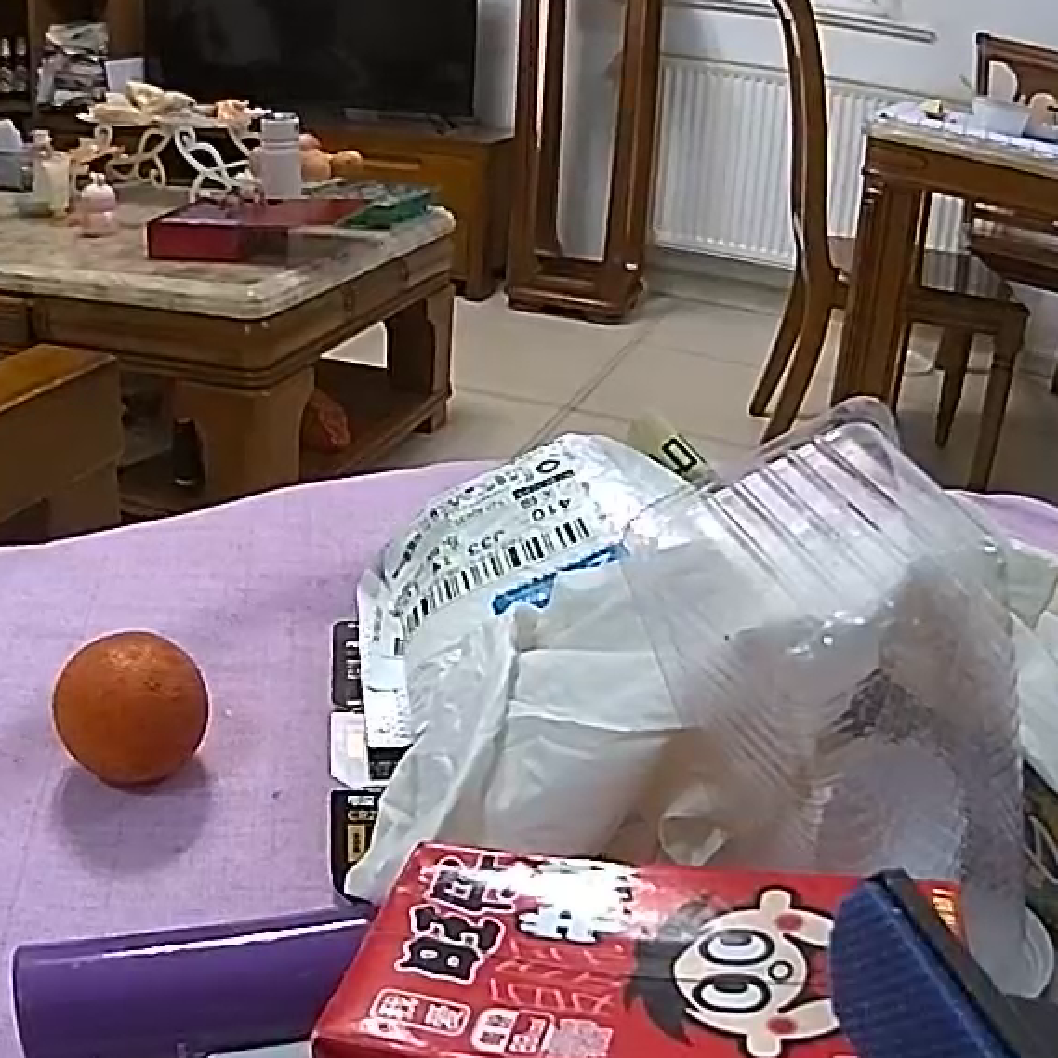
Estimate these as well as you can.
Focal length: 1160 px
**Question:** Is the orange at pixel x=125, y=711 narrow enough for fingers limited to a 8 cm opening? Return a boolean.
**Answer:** true

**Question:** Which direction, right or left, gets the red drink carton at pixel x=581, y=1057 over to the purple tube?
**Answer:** left

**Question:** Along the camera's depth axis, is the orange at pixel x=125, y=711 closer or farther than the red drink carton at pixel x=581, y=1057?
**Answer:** farther

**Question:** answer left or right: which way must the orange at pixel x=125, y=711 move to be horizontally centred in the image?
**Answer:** right

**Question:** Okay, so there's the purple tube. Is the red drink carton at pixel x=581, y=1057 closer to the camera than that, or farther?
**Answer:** closer

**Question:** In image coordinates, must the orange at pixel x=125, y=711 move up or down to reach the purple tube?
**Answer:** down

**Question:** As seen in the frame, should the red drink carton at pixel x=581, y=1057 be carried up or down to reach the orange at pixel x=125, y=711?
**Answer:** up

